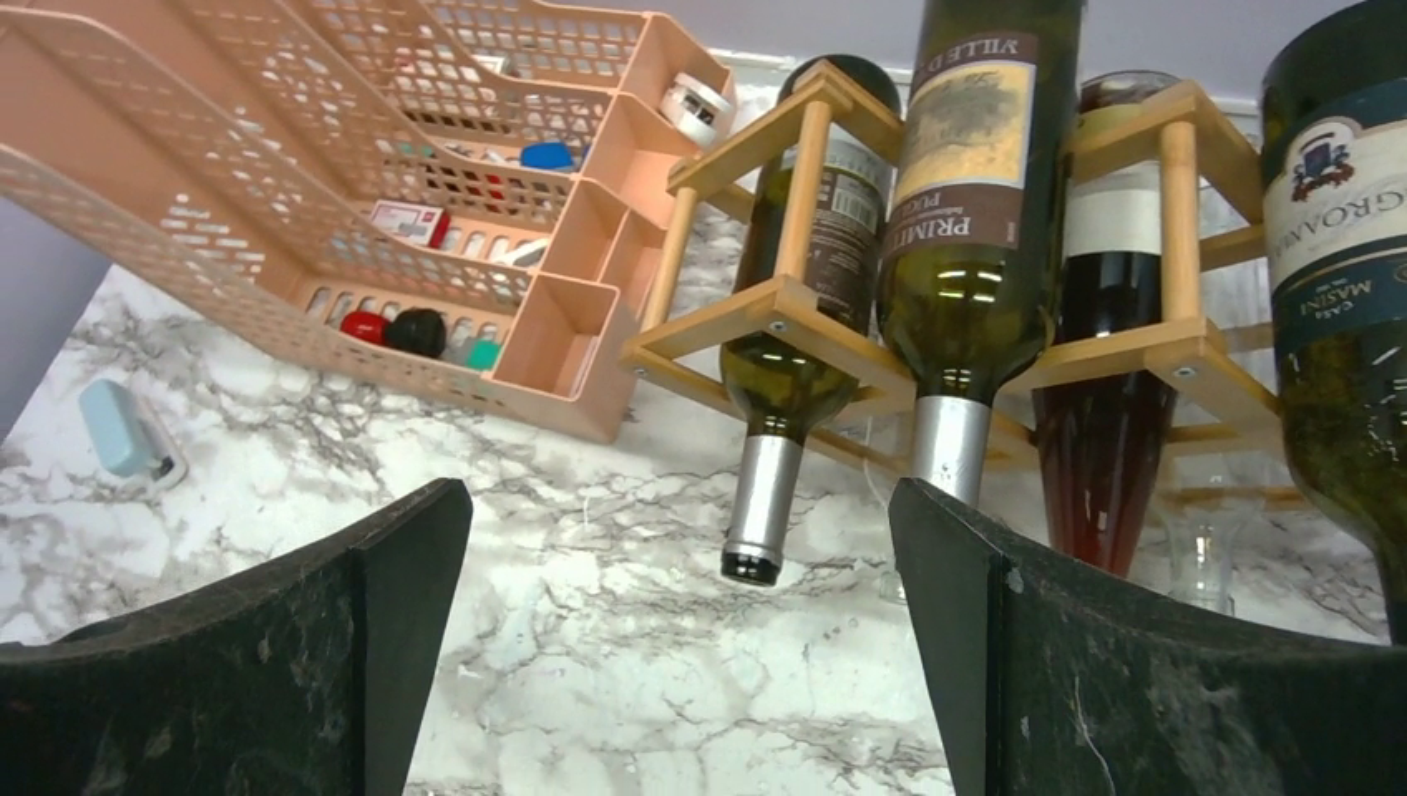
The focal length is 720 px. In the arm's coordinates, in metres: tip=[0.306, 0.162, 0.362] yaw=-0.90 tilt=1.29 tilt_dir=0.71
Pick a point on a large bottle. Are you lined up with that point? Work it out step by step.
Large bottle: at (1344, 299)
Spot straight below the gripper: (782, 647)
Error right in the image ≈ 0.216 m
Error up in the image ≈ 0.089 m
Image right, in the arm's axes = (cos(yaw), sin(yaw)) = (cos(-0.90), sin(-0.90)) = (0.622, -0.783)
Image up, in the arm's axes = (-sin(yaw), cos(yaw)) = (0.783, 0.622)
Move = error right × image right + error up × image up = 0.216 × (0.622, -0.783) + 0.089 × (0.783, 0.622) = (0.204, -0.114) m
Target = tip + move = (0.306, 0.162) + (0.204, -0.114) = (0.510, 0.048) m
Distance to move = √(0.204² + (-0.114)²) = 0.234 m
Lined up (within 0.02 m)? 0.234 ≥ 0.02, so no
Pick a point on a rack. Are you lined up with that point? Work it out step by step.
Rack: at (778, 309)
Spot straight below the gripper: (782, 647)
Error right in the image ≈ 0.018 m
Error up in the image ≈ 0.106 m
Image right, in the arm's axes = (cos(yaw), sin(yaw)) = (cos(-0.90), sin(-0.90)) = (0.622, -0.783)
Image up, in the arm's axes = (-sin(yaw), cos(yaw)) = (0.783, 0.622)
Move = error right × image right + error up × image up = 0.018 × (0.622, -0.783) + 0.106 × (0.783, 0.622) = (0.094, 0.052) m
Target = tip + move = (0.306, 0.162) + (0.094, 0.052) = (0.400, 0.214) m
Distance to move = √(0.094² + 0.052²) = 0.107 m
Lined up (within 0.02 m)? 0.107 ≥ 0.02, so no
